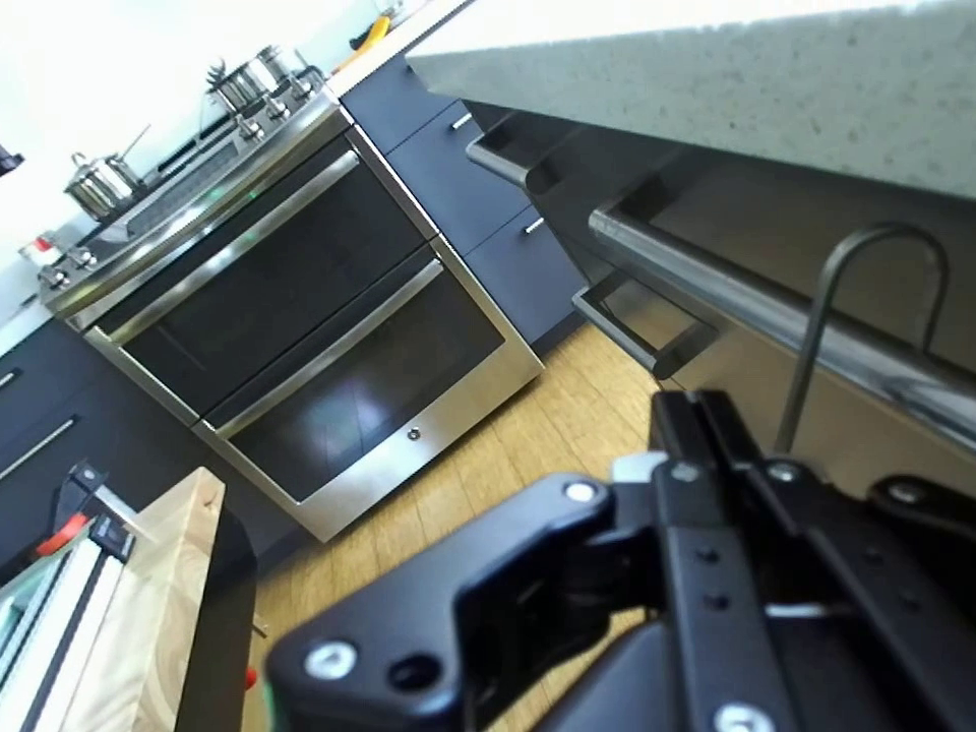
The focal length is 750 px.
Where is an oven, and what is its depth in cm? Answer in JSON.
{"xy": [316, 337], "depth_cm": 170.6}
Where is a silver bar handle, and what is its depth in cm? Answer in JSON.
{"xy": [72, 420], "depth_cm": 163.4}
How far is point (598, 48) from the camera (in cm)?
22.9
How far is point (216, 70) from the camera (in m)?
1.75
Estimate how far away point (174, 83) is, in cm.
175.8
